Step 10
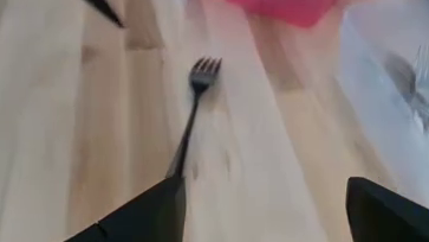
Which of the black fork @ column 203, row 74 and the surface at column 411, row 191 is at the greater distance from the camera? black fork @ column 203, row 74
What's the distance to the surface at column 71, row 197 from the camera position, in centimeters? 28.0
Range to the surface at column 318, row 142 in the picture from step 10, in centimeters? 30.9
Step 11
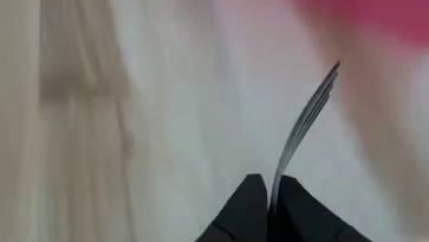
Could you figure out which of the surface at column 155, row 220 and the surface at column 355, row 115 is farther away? surface at column 355, row 115
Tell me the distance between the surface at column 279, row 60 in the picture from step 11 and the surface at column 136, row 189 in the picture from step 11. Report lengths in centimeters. 9.1
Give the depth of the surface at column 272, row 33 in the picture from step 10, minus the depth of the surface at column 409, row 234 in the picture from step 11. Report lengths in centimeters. 26.3
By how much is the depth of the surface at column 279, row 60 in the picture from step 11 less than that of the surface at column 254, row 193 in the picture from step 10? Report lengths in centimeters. 9.5
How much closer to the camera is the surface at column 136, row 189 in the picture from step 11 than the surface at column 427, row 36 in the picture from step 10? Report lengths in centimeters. 21.0
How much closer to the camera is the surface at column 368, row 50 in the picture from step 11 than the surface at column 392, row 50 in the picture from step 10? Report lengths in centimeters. 16.8
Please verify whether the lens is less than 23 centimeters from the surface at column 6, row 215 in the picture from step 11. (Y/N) Y
